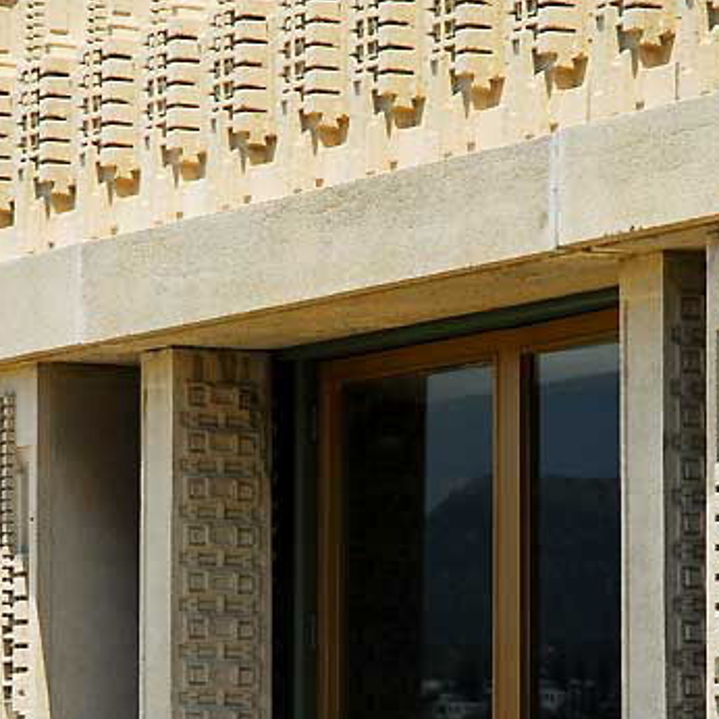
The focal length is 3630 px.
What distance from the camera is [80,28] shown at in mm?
18170

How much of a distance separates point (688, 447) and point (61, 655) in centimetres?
451

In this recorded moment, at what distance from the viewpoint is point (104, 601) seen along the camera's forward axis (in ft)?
58.7

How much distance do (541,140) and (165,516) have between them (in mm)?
3435

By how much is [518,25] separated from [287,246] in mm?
1557

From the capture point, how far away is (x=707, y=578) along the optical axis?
13.7m

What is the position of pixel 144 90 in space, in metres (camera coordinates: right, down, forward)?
(-1.03, -1.29, 17.41)

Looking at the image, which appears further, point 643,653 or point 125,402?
point 125,402

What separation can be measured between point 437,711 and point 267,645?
1.09 meters

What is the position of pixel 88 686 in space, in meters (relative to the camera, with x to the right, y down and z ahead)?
(-1.33, 1.61, 17.79)

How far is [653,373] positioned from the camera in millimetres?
14373

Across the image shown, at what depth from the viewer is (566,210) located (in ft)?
46.9

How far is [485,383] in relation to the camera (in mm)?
16452

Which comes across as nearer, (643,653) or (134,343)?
(643,653)

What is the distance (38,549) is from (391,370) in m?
2.05

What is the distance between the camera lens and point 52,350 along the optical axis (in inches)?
685

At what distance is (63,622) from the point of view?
1776 centimetres

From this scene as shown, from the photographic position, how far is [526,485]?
631 inches

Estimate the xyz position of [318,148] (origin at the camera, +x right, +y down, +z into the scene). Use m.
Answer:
(-0.18, -0.94, 16.13)

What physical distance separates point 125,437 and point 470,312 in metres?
2.55

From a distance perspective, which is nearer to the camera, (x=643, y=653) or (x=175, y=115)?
(x=643, y=653)
